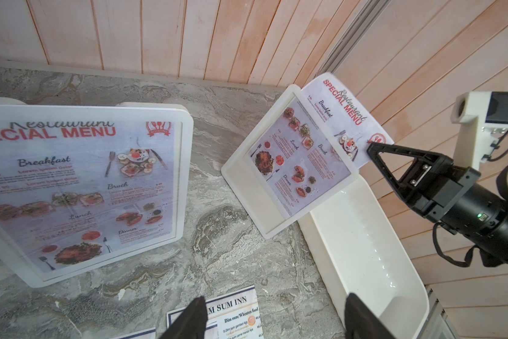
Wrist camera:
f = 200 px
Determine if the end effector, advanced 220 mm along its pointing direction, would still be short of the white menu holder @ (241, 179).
Yes
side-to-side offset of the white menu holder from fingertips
My estimate is 65 mm to the left.
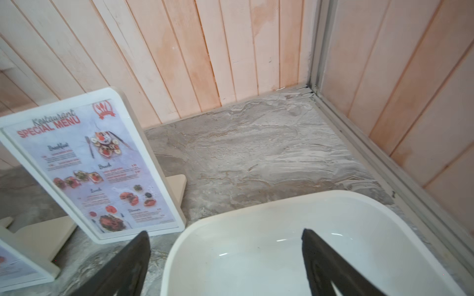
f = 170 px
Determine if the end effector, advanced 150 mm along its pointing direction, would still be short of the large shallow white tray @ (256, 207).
No
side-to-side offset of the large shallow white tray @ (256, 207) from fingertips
My estimate is 29 mm to the right.
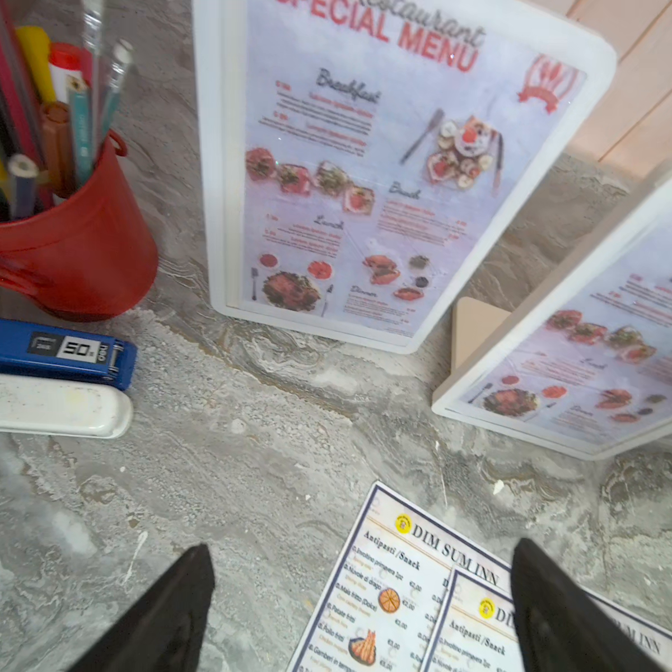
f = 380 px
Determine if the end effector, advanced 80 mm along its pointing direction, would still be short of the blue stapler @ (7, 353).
Yes
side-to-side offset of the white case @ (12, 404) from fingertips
My estimate is 197 mm to the left.
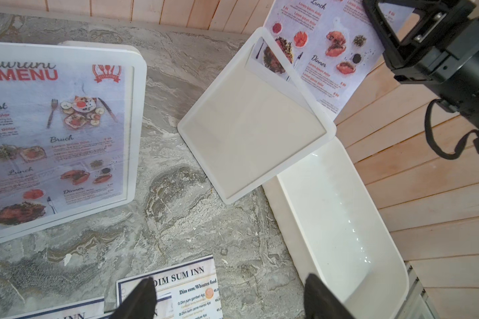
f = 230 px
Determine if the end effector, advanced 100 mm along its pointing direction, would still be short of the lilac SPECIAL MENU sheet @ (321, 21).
Yes
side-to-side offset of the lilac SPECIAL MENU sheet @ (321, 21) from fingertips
My estimate is 106 mm to the right.
